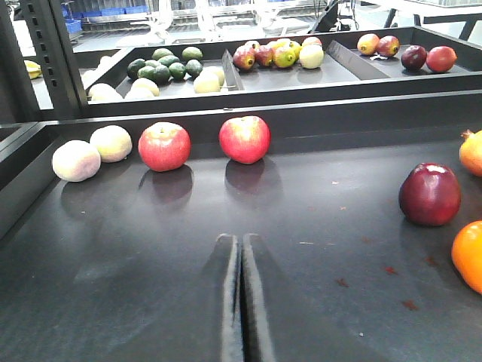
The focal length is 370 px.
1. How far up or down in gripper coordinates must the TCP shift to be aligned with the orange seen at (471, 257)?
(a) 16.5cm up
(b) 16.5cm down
(b) 16.5cm down
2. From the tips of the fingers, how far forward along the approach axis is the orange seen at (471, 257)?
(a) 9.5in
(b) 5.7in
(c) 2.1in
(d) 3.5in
(a) 9.5in
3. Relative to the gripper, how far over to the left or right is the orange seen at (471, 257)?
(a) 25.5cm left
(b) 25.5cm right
(b) 25.5cm right
